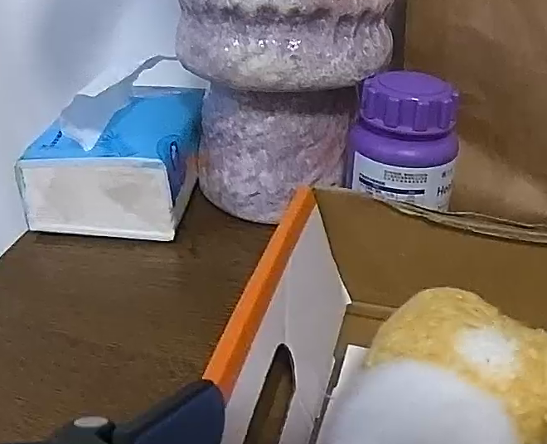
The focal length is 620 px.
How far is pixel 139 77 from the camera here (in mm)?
443

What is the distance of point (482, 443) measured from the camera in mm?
139

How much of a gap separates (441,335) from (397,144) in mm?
167

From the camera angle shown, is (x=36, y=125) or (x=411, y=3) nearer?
(x=411, y=3)

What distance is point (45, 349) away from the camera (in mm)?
293

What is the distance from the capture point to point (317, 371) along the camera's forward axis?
10.14 inches

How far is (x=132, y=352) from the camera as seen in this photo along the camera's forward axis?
0.958 ft

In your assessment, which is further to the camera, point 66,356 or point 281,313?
point 66,356

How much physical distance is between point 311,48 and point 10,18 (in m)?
0.343

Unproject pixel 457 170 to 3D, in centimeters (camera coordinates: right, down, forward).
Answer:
(11.5, -3.3, 37.6)

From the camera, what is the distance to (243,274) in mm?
346

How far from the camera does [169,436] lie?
116 mm

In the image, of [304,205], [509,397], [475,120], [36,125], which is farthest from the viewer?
[36,125]

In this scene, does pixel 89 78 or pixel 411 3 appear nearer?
pixel 411 3

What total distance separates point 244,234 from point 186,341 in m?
0.100

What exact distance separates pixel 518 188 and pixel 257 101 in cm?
16.8

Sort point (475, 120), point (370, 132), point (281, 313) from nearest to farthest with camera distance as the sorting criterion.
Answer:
point (281, 313) < point (370, 132) < point (475, 120)

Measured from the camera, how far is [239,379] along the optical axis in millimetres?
194

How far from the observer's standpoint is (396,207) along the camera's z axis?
0.278 m

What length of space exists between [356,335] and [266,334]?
9.0 cm

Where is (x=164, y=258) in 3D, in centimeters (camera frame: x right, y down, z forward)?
(-6.4, 2.1, 36.0)

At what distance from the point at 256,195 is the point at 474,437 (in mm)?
257

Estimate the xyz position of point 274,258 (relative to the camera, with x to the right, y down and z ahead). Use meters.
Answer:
(0.000, 0.014, 0.235)
